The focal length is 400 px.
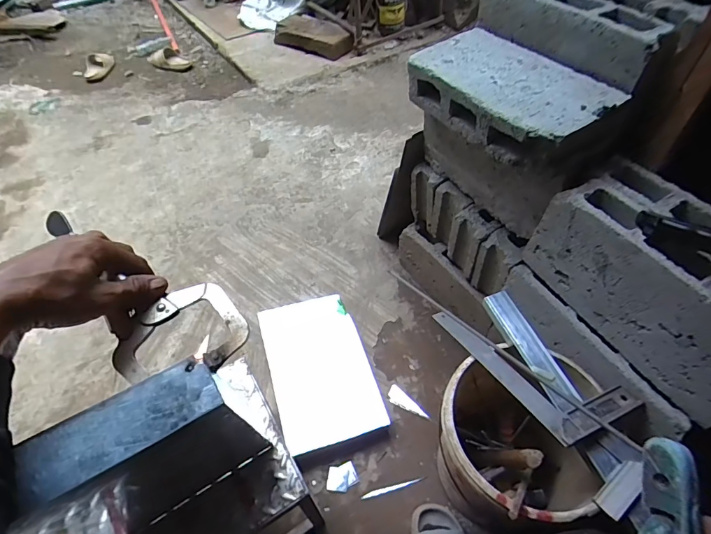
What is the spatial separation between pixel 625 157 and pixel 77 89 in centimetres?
268.8

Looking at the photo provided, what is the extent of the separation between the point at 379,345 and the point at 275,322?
1.061 feet

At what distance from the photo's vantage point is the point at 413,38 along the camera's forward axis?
2398 millimetres

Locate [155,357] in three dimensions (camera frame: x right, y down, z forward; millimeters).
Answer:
(-593, 269, 1182)

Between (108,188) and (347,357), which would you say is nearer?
(347,357)

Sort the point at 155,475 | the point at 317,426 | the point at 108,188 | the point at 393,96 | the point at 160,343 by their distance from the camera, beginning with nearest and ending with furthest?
1. the point at 155,475
2. the point at 317,426
3. the point at 160,343
4. the point at 108,188
5. the point at 393,96

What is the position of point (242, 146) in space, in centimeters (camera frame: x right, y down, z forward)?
(-53.0, -56.4, 186.5)

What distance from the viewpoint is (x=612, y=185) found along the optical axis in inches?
27.60

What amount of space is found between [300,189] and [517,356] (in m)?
1.140

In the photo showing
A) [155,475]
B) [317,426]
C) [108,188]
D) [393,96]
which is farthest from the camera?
[393,96]

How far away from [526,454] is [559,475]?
31.6 centimetres

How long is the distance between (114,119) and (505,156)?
80.90 inches

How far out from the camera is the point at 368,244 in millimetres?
1452

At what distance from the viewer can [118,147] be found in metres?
1.871

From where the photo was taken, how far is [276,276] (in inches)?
53.66

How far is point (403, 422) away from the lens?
104.9cm

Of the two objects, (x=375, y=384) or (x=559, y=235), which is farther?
(x=375, y=384)

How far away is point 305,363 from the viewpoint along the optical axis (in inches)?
43.30

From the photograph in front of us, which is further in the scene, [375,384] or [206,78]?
[206,78]

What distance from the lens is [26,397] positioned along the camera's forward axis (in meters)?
1.119

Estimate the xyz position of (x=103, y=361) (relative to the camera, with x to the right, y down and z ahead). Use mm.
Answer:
(-752, 281, 1190)

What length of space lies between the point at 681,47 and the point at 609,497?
27.70 inches

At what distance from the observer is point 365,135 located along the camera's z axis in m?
1.888
